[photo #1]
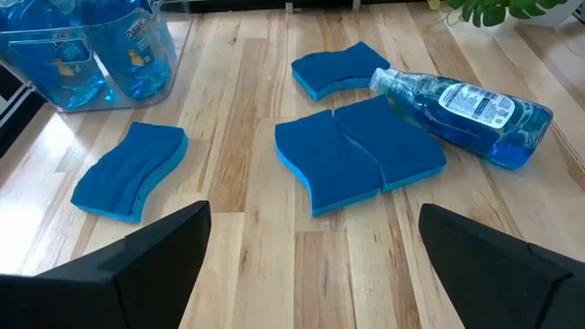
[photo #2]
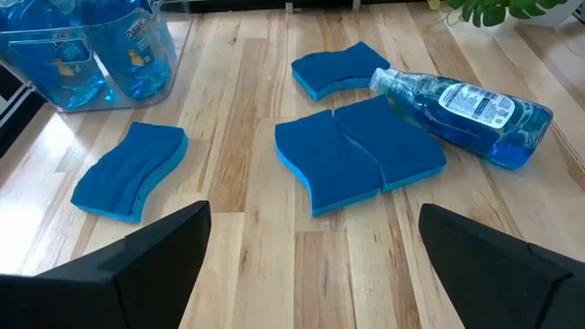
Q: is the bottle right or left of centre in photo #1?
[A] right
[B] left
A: [A]
